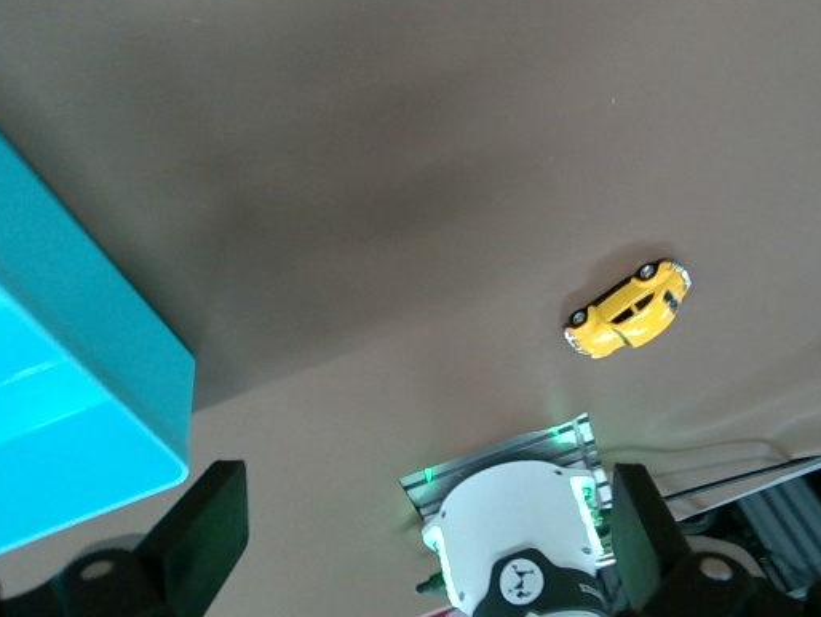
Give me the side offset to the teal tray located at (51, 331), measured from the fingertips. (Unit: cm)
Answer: left by 21.5 cm
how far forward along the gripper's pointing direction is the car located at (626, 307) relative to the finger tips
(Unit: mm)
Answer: 338 mm
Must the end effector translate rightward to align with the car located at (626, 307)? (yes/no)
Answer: yes
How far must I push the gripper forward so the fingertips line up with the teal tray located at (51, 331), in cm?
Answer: 16.4 cm
